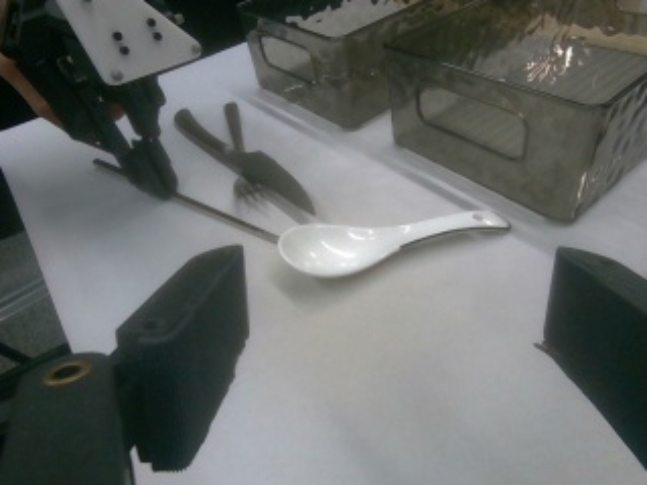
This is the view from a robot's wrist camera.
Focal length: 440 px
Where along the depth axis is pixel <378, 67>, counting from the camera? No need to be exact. 346mm
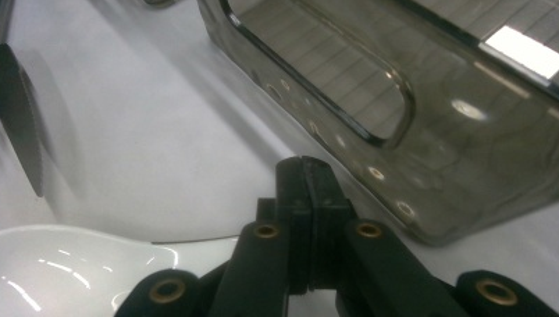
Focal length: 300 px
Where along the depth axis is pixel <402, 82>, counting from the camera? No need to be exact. 67mm
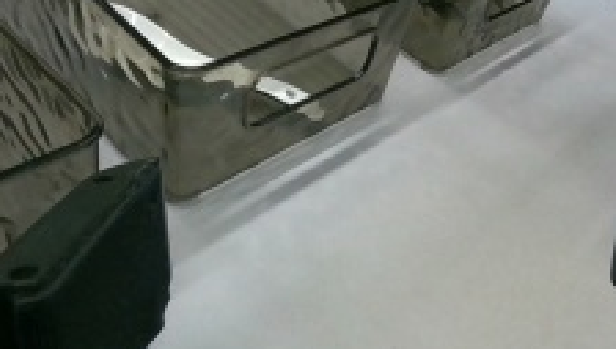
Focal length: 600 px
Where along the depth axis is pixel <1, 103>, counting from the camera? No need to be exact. 251mm
